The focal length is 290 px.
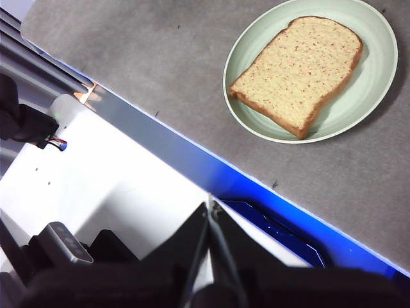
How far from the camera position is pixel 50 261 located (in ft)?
1.031

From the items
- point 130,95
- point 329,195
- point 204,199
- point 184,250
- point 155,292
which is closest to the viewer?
point 155,292

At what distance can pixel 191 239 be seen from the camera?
0.306ft

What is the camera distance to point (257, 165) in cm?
35.7

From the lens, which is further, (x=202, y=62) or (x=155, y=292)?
(x=202, y=62)

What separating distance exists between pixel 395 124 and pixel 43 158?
1.774 ft

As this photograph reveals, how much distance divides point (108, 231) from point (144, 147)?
132mm

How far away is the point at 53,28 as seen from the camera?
0.638 meters

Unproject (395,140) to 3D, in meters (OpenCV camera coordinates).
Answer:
(0.191, -0.013, 0.301)

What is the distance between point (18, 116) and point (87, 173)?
0.435 ft

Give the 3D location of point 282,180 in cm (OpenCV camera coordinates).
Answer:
(8.5, 3.2, 33.9)

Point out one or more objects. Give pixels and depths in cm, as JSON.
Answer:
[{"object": "plate", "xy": [378, 58], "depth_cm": 32.6}]

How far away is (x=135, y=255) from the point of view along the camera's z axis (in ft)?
1.278

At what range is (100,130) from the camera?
0.483 metres

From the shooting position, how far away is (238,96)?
0.366m

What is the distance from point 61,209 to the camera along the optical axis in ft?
1.535

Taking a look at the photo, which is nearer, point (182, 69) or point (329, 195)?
point (329, 195)

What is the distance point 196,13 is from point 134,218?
0.337 meters
